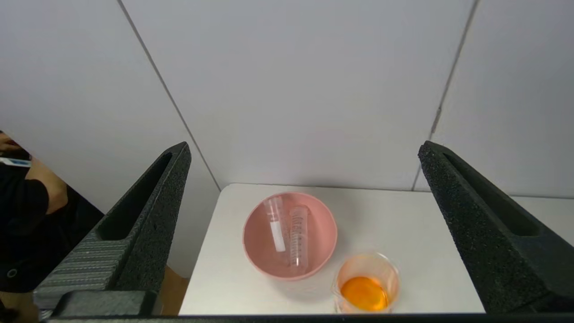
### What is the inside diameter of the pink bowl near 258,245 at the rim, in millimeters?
About 135 millimetres

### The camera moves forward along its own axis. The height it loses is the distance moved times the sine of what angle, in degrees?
About 51°

